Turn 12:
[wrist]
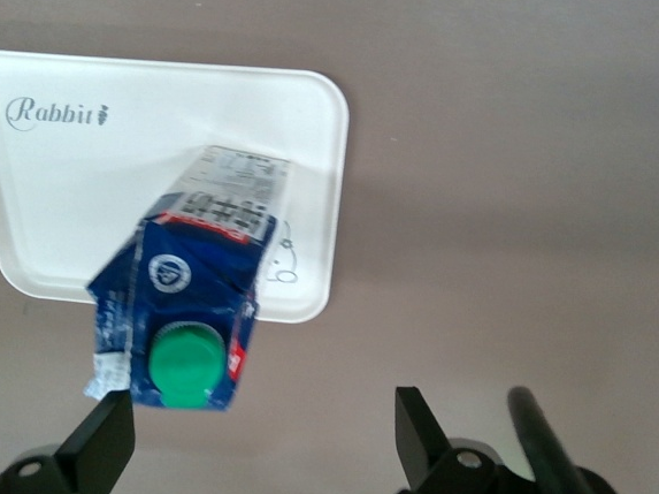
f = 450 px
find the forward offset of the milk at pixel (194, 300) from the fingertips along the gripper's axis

Approx. 0.031 m.

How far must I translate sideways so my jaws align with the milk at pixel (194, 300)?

Best guess: 0.032 m left.

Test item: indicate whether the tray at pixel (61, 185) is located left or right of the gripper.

Left, judging by the image.

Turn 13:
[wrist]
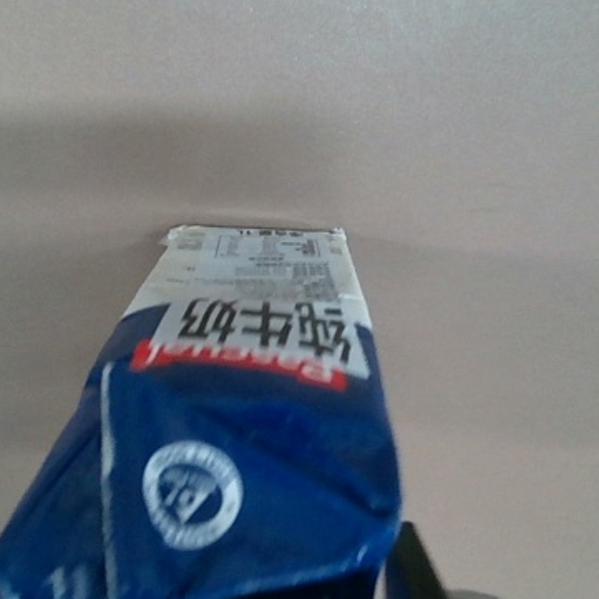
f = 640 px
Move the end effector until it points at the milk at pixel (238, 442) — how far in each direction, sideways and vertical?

Correction is 0.004 m right and 0.041 m up.

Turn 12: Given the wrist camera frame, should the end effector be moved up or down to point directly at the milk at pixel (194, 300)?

Go up to aim at the milk at pixel (194, 300).

